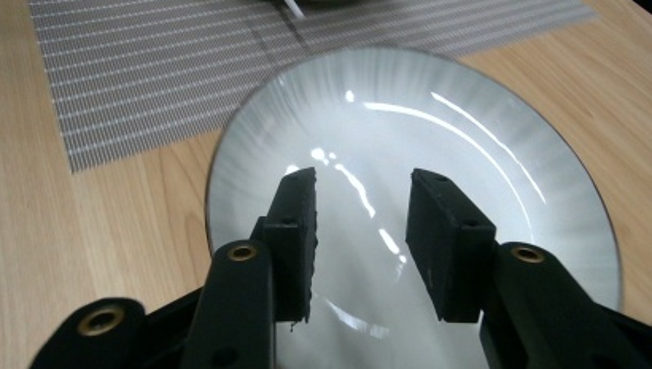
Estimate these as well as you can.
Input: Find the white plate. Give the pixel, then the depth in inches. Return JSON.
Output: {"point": [422, 151], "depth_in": 7.9}
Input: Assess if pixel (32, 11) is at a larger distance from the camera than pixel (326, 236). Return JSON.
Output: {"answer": true}
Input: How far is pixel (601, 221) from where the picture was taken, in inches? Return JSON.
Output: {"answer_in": 6.2}
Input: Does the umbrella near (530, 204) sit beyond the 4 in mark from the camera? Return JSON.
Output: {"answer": null}
